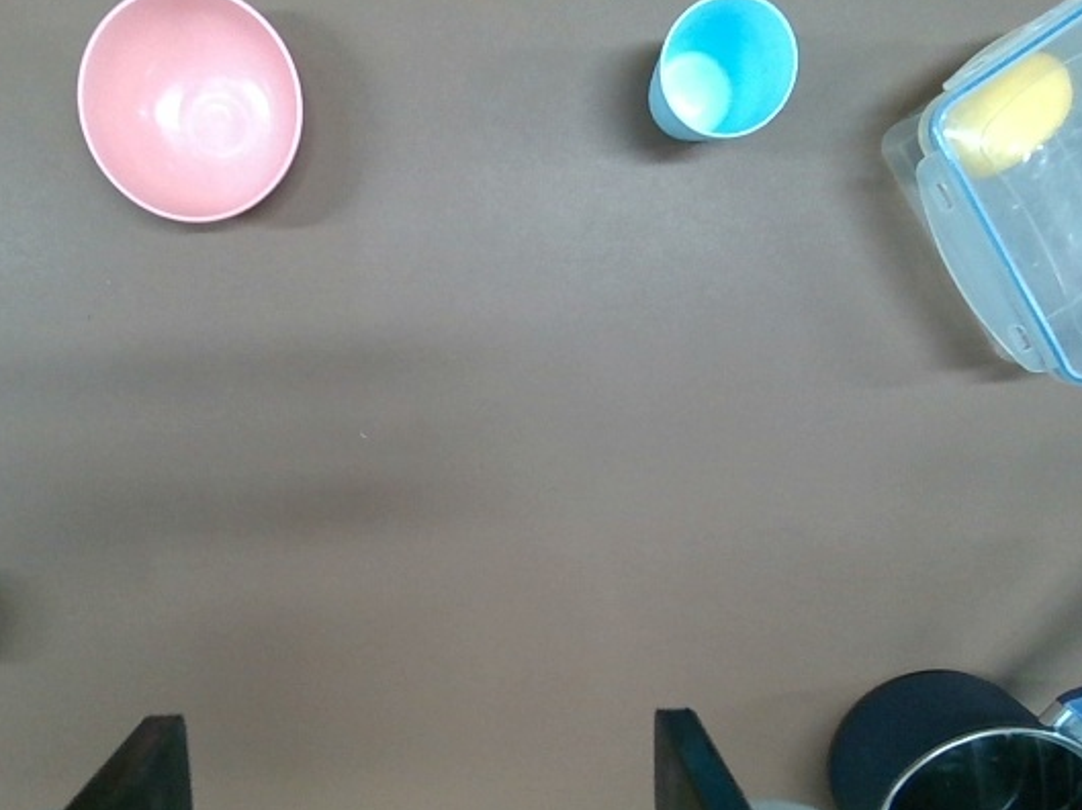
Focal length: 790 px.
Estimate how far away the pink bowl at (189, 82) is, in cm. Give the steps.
Actual size: about 13.4 cm
Opposite edges: (110, 180), (268, 22)
Size in the image = sqrt((268 - 110)^2 + (180 - 22)^2) = 223 px
Depth = focal length * actual size / size in the image = 790 * 13.4 / 223 = 47.5 cm
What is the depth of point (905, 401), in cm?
55.4
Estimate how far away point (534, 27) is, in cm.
50.4
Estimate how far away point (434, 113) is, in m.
0.516
